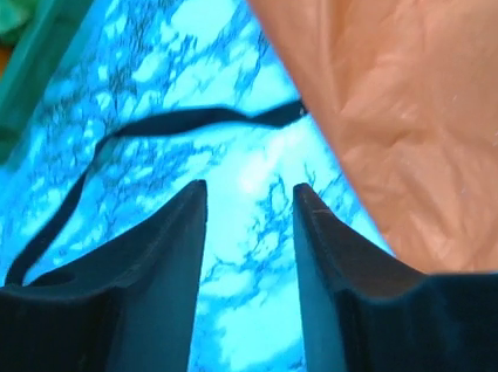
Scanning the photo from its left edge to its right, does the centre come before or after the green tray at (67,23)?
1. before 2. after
2.

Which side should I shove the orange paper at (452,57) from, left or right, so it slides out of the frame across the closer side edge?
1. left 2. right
1.

